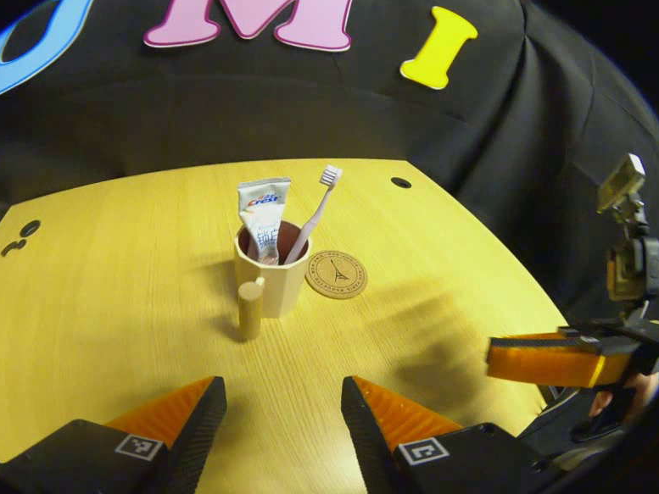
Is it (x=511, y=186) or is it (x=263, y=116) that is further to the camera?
(x=511, y=186)

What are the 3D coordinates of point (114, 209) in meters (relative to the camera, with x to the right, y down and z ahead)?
(-0.370, -0.083, 0.363)

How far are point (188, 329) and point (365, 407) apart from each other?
0.230 meters

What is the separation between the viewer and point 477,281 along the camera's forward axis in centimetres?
44.6

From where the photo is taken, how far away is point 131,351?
0.699 ft

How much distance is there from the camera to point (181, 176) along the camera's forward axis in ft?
1.554

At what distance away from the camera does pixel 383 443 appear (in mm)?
78

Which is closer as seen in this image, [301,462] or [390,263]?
[301,462]

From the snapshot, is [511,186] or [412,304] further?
[511,186]

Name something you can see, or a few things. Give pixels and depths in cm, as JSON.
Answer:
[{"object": "cup", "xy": [271, 278], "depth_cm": 24.4}, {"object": "counter", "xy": [103, 324], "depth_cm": 22.1}]

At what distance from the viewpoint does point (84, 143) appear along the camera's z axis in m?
0.319

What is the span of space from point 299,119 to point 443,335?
0.521m

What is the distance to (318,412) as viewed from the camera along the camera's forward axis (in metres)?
0.227

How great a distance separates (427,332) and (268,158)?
0.508 metres

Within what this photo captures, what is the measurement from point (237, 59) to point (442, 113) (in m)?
0.546

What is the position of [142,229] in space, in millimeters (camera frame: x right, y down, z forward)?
(-287, -36, 347)

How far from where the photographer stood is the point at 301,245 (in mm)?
274

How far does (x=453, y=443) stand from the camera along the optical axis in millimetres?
66
